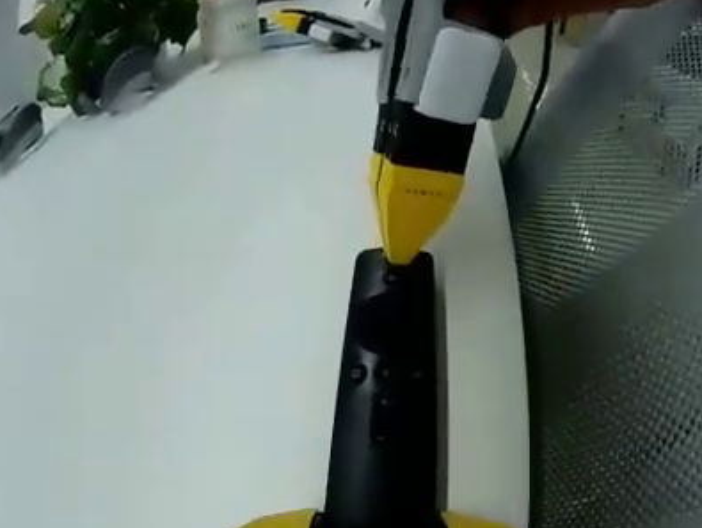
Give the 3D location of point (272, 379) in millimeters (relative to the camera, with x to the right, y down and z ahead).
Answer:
(-34, 48, 152)

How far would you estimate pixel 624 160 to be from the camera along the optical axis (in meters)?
0.139

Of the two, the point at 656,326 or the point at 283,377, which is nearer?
the point at 656,326

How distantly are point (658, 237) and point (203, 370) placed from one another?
0.205 metres

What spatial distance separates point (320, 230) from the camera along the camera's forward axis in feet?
0.693

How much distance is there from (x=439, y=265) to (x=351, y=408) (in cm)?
8.8

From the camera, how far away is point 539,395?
143 millimetres

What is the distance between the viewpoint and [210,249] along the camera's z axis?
0.210m

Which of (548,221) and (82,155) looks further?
(82,155)

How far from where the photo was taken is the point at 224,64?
48.7 centimetres

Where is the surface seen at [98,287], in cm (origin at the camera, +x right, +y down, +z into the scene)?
(-16.2, 0.8, 20.1)

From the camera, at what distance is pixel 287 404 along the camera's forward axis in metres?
0.144

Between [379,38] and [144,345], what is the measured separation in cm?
45.5

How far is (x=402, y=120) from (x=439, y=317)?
0.093 meters

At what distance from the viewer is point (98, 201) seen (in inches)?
10.69

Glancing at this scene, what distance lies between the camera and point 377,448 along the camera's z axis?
0.118 metres

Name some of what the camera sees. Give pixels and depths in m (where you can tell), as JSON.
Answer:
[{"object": "white table", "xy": [150, 367], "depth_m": 0.160}, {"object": "long black remote control", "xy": [381, 402], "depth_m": 0.129}, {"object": "potted plant", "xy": [123, 11]}, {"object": "white cup", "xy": [230, 20], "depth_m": 0.449}]

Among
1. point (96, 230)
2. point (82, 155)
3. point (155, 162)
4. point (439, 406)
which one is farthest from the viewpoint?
point (82, 155)
